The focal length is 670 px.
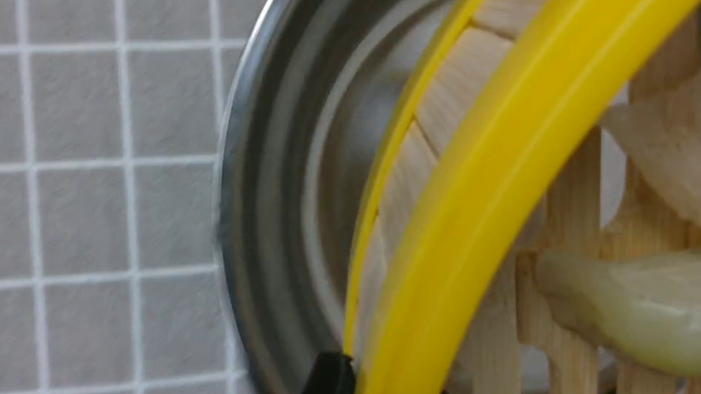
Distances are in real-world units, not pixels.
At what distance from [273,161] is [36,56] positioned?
12.2 cm

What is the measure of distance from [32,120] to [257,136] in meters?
0.115

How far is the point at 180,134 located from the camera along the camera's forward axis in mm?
297

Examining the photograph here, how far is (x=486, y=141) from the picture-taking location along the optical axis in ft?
0.216

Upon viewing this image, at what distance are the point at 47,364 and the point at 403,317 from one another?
265mm

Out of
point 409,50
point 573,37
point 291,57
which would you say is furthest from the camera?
point 409,50

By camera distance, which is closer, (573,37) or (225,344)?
(573,37)

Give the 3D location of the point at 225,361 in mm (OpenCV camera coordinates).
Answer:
(-57, 75, 300)

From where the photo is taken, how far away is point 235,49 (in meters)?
0.299

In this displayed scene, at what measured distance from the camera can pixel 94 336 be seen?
0.962 ft

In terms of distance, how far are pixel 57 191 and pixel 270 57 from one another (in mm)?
122

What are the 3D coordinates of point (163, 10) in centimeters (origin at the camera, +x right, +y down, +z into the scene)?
(-8.1, -8.1, 29.5)

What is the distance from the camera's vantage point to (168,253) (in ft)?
0.973

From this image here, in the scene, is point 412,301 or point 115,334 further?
point 115,334

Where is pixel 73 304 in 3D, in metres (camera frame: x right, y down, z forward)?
(-0.122, 0.047, 0.292)

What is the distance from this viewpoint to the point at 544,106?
2.49 inches

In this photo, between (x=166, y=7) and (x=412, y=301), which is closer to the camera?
(x=412, y=301)

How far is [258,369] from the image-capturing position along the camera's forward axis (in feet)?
0.797

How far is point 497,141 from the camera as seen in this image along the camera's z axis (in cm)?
6.5

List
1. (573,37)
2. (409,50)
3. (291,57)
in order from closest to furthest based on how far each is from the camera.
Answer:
(573,37), (291,57), (409,50)

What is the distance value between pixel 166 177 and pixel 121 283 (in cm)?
5.1

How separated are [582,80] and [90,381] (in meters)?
0.284

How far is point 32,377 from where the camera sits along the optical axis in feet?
0.951
